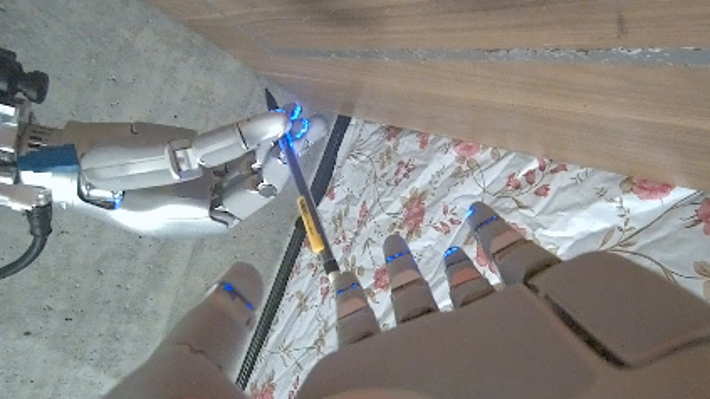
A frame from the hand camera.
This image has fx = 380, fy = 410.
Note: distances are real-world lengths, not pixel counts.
| straight-line distance the spot at pixel 267,334 to the spot at pixel 652,22 | 95 cm |
| viewer distance to the spot at pixel 125,235 | 84 cm |
| range the spot at pixel 323,332 to the spot at pixel 125,235 | 44 cm |
| the spot at pixel 314,354 → the spot at pixel 203,141 length | 63 cm |
| camera depth of the spot at pixel 267,334 | 97 cm |
| the spot at pixel 314,354 z-depth | 81 cm |
| closer: the spot at pixel 395,205 or the spot at pixel 652,22 | the spot at pixel 652,22 |
| distance from camera to the spot at pixel 323,332 | 80 cm |
